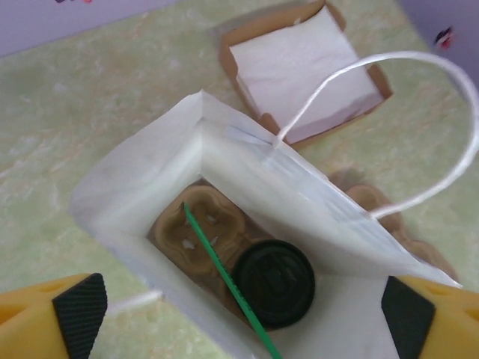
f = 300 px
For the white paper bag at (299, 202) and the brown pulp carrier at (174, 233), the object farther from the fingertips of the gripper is the brown pulp carrier.
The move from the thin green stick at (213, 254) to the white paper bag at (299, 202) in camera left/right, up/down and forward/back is 7.9cm right, 6.5cm up and 8.3cm back.
